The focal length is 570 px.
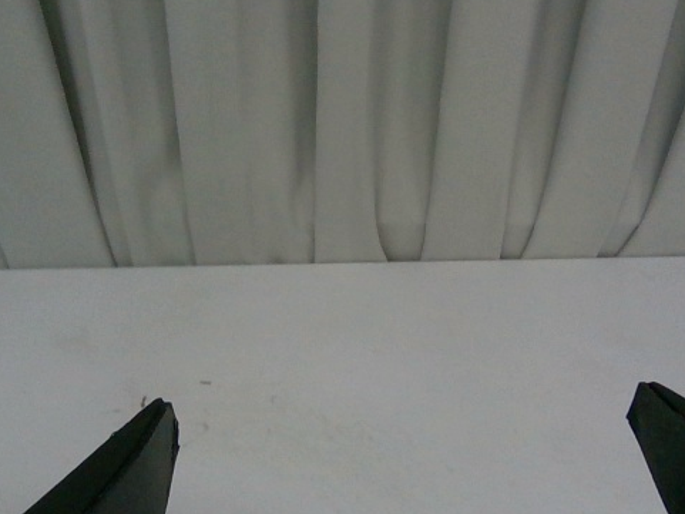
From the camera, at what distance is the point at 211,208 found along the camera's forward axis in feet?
1.94

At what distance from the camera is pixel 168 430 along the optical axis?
0.10 metres

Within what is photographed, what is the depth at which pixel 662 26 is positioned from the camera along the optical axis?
1.660ft

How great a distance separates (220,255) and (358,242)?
15.1 cm

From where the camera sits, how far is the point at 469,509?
378 mm

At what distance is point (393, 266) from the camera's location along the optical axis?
0.67m

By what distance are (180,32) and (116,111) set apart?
0.11 metres

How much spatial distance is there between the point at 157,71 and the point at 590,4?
0.40 m

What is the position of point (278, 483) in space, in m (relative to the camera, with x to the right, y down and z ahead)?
(-0.046, 0.161, 0.395)

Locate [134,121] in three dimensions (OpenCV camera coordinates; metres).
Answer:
(-0.206, -0.134, 0.561)

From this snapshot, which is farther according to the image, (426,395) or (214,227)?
(214,227)

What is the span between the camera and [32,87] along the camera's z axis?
0.53 meters

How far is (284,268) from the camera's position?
679 millimetres

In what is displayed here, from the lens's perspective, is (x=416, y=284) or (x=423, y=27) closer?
(x=423, y=27)

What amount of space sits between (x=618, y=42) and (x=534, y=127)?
108 millimetres

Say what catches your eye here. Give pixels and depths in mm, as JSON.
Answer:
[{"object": "curtain", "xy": [333, 86], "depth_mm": 530}]

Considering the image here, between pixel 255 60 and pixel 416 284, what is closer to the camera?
pixel 255 60

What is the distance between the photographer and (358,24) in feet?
1.65
